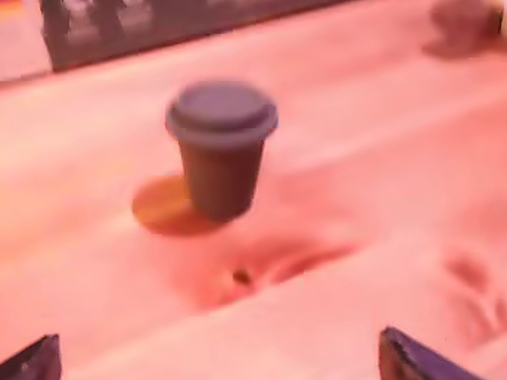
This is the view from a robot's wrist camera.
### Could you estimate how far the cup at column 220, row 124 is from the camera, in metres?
0.196 metres

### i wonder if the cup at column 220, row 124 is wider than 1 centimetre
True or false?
true

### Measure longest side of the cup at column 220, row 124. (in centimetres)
4.2 centimetres

